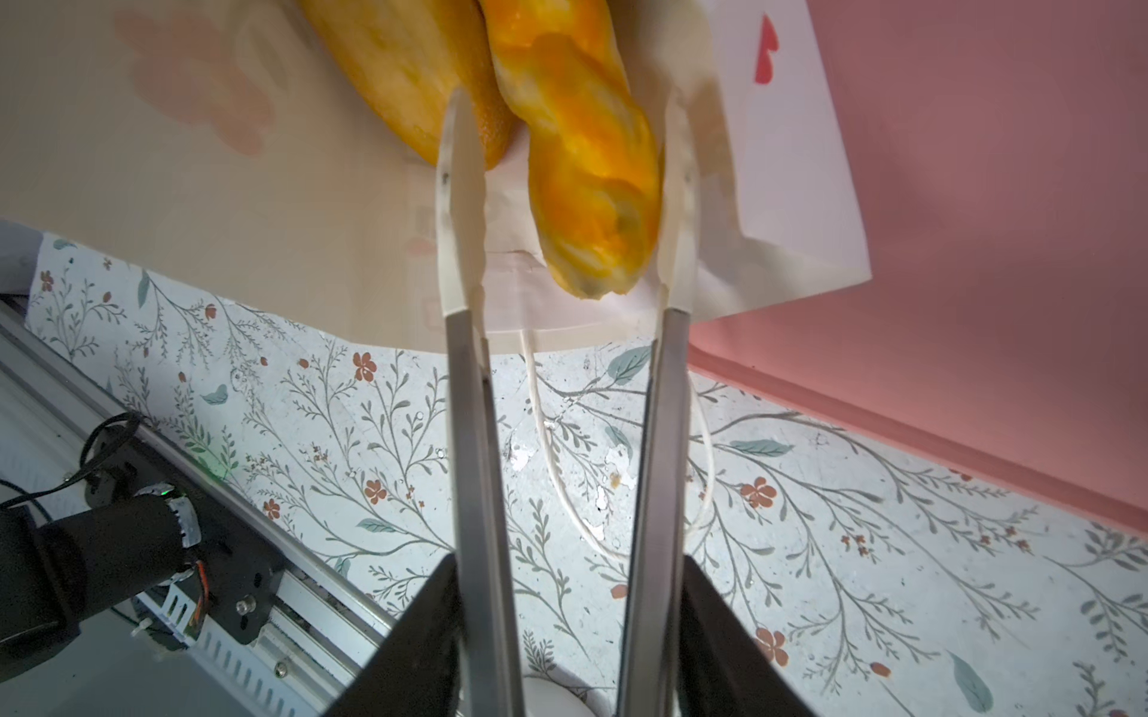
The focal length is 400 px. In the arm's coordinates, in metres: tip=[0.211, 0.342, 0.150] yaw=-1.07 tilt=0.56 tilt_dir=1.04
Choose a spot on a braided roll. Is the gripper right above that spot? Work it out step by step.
Braided roll: pixel (595, 177)
Going straight down, the gripper lands at: (566, 577)
Offset right in the image ≈ 0.000 m
Offset up in the image ≈ 0.102 m
Image right, in the arm's axes = (cos(yaw), sin(yaw)) = (cos(-1.07), sin(-1.07)) = (0.480, -0.877)
Image up, in the arm's axes = (-sin(yaw), cos(yaw)) = (0.877, 0.480)
Move = offset right · image right + offset up · image up = 0.000 · (0.480, -0.877) + 0.102 · (0.877, 0.480) = (0.089, 0.049) m
Goal = tip + move = (0.211, 0.342) + (0.089, 0.049) = (0.300, 0.391) m
Distance to move = √(0.089² + 0.049²) = 0.102 m
Lined up (within 0.02 m)? 0.102 ≥ 0.02, so no
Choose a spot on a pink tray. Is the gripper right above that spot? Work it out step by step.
Pink tray: pixel (982, 357)
Going straight down, the gripper lands at: (566, 577)
Offset right in the image ≈ 0.149 m
Offset up in the image ≈ 0.046 m
Image right, in the arm's axes = (cos(yaw), sin(yaw)) = (cos(-1.07), sin(-1.07)) = (0.480, -0.877)
Image up, in the arm's axes = (-sin(yaw), cos(yaw)) = (0.877, 0.480)
Move = offset right · image right + offset up · image up = 0.149 · (0.480, -0.877) + 0.046 · (0.877, 0.480) = (0.112, -0.109) m
Goal = tip + move = (0.211, 0.342) + (0.112, -0.109) = (0.323, 0.233) m
Distance to move = √(0.112² + (-0.109)²) = 0.156 m
Lined up (within 0.02 m)? 0.156 ≥ 0.02, so no
